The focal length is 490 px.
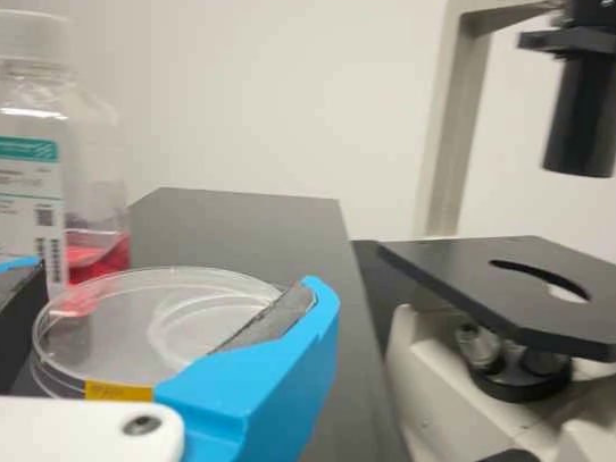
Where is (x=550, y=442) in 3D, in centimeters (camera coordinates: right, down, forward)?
(15.4, 13.5, 31.0)

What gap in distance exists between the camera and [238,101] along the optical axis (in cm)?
109.7

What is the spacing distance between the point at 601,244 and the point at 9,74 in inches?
47.60

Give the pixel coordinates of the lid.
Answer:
(109, 313)

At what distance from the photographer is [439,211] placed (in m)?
0.47

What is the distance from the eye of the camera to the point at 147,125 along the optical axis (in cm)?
112.5

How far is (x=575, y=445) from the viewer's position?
0.28 meters

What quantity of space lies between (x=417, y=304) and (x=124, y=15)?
0.94 meters

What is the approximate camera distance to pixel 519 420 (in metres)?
0.33

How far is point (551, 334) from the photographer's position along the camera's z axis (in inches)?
10.51

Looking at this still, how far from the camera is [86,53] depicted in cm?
108.9

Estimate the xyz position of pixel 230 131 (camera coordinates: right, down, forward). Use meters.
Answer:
(-0.173, -0.223, 1.115)

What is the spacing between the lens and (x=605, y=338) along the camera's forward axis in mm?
264

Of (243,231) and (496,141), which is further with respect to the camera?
(496,141)

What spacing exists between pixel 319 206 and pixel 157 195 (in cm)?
20.8

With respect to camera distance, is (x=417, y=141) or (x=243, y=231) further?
(x=417, y=141)

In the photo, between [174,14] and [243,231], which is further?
[174,14]

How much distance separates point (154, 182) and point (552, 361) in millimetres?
996
